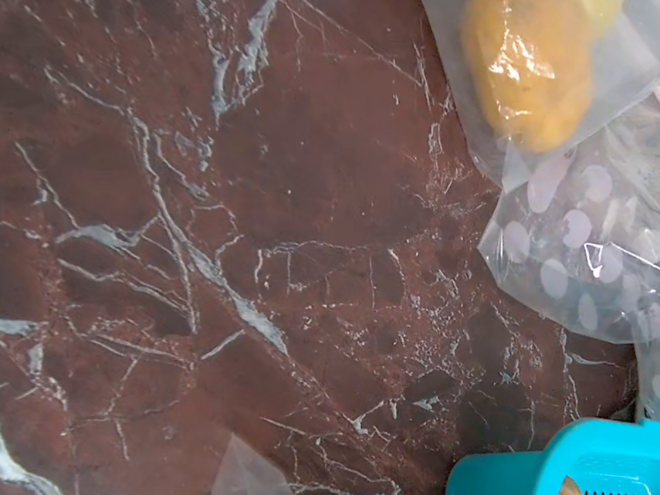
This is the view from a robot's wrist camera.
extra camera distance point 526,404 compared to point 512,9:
1.8 inches
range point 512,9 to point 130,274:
8.6 inches
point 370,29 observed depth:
11.5 inches
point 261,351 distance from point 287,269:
1.6 inches
